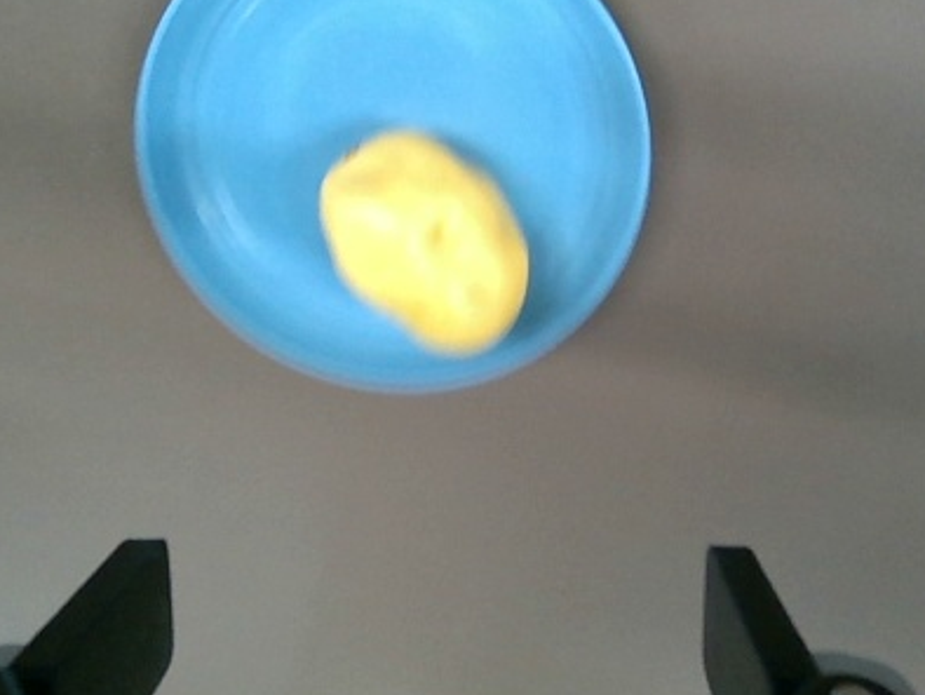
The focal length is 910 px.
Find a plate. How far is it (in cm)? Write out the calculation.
Pixel: (367, 12)
Edge pixels: (137, 139), (649, 139)
Apparent size = 649 − 137 = 512 px
True size ≈ 19.8 cm
Distance from the camera = focal length × true size ÷ apparent size = 910 × 19.8 ÷ 512 = 35.2 cm
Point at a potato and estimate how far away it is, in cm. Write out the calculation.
Pixel: (423, 235)
Edge pixels: (334, 169), (519, 309)
Apparent size = √((519 − 334)² + (309 − 169)²) = 232 px
True size ≈ 8.8 cm
Distance from the camera = focal length × true size ÷ apparent size = 910 × 8.8 ÷ 232 = 34.5 cm
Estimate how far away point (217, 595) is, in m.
0.457
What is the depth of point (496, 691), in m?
0.473
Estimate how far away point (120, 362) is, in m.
0.413
